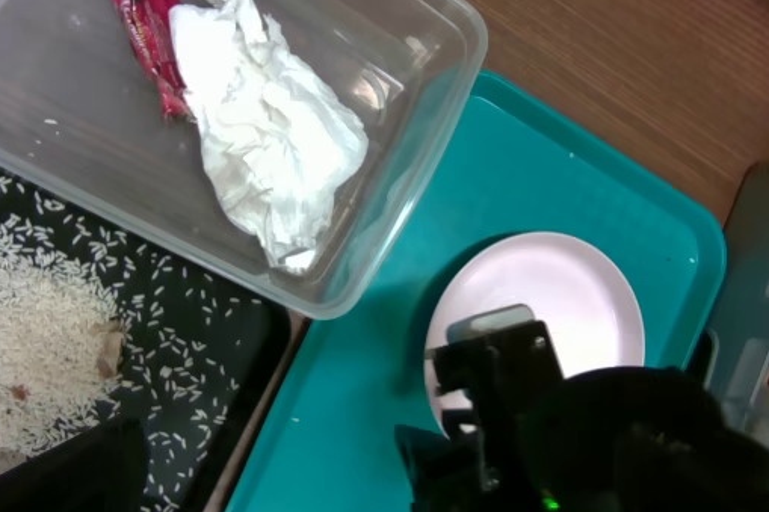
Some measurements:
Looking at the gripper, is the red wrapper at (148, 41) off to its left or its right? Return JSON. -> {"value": "left"}
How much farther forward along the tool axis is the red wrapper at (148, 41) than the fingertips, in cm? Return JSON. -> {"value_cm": 23.2}
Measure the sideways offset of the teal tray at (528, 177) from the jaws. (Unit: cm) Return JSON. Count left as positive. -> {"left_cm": -11.2}
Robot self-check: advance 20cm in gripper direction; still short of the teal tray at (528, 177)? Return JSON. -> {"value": true}
